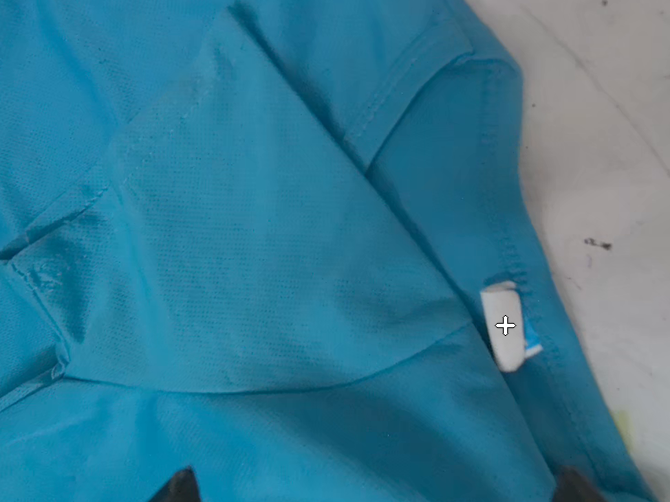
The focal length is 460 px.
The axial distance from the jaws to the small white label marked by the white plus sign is 6 centimetres.
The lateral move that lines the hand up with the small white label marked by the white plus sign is 5 centimetres right.
